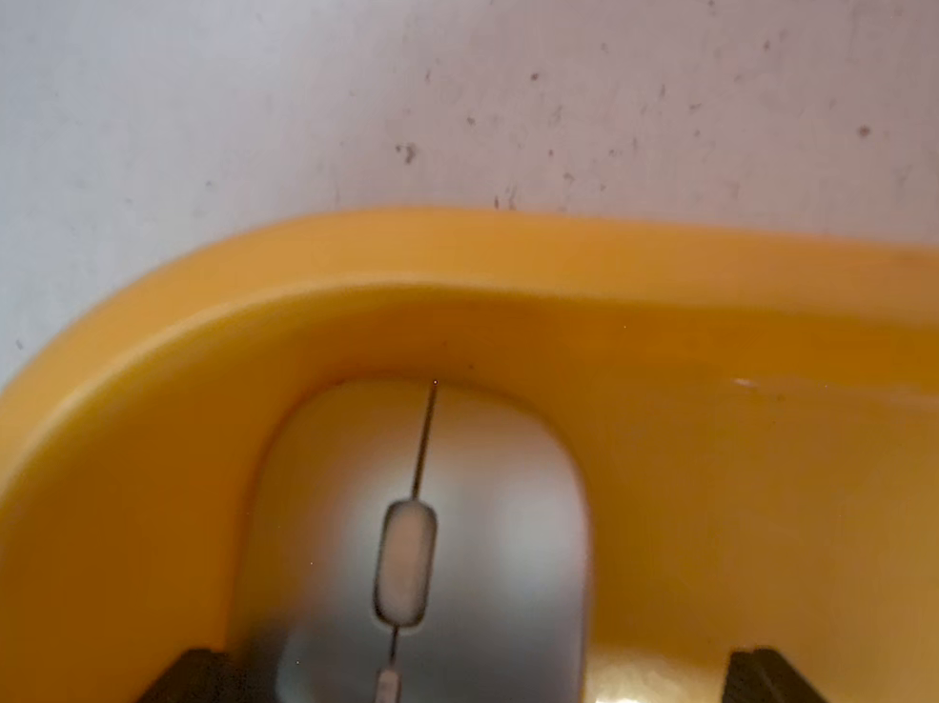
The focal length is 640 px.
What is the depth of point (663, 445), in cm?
11.6
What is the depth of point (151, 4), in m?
0.119
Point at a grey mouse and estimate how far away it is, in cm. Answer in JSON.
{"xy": [406, 632], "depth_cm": 10.0}
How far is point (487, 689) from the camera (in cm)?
9.9
